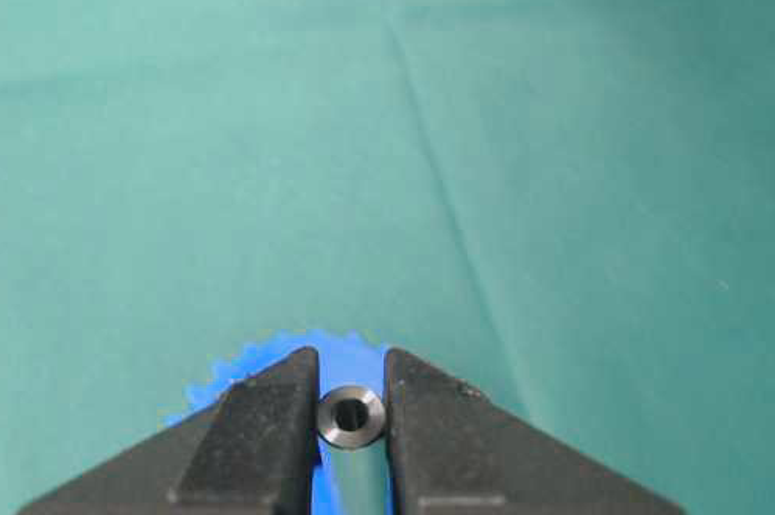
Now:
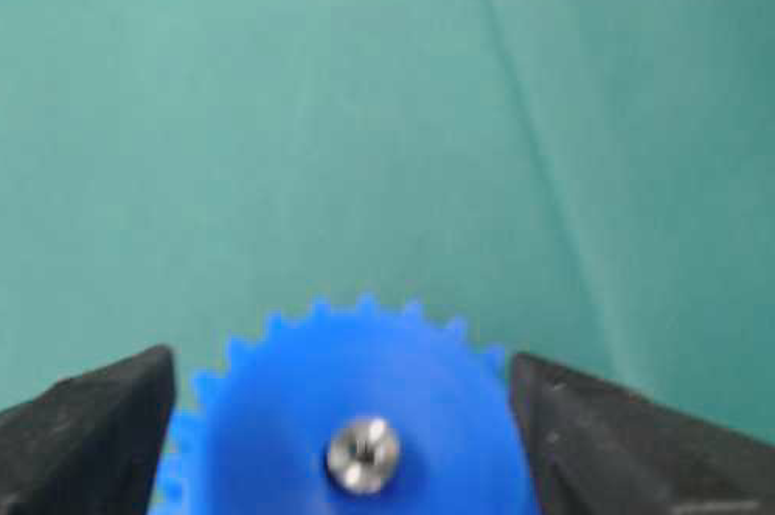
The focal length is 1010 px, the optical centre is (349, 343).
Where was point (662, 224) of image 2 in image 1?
[551, 276]
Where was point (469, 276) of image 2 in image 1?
[402, 317]
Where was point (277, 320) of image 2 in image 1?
[252, 344]
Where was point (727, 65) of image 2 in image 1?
[604, 156]
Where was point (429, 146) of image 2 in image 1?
[372, 219]
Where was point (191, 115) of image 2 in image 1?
[186, 196]
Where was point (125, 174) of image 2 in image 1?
[134, 242]
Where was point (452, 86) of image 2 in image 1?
[390, 173]
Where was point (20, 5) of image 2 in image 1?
[51, 113]
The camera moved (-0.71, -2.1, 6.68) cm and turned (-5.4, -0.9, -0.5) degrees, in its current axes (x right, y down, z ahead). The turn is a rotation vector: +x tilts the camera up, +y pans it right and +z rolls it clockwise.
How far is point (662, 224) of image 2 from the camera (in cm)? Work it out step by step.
In image 1: (551, 276)
Lens distortion: small
With the camera's turn undone = (551, 276) rotated by (5.4, 0.9, 0.5) degrees = (571, 181)
Parallax in x = 571 − 662 = -91 px
Pixels from centre = 571 − 349 = 222 px
Depth = (focal length × move right − pixels from centre × move ahead) ÷ parallax = (1010 × (-0.71) − 222 × 6.68) ÷ (-91) = (-717.1 − 1482.96) ÷ (-91) = -2200.06 ÷ (-91) = 24.2 cm
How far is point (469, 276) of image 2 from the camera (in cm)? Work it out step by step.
In image 1: (402, 317)
Lens distortion: small
With the camera's turn undone = (402, 317) rotated by (5.4, 0.9, 0.5) degrees = (419, 222)
Parallax in y = 222 − 276 = -54 px
Pixels from centre = 222 − 343 = -121 px
Depth = (focal length × move down − pixels from centre × move ahead) ÷ parallax = (1010 × (-2.1) − (-121) × 6.68) ÷ (-54) = (-2121 − (-808.28)) ÷ (-54) = -1312.72 ÷ (-54) = 24.3 cm
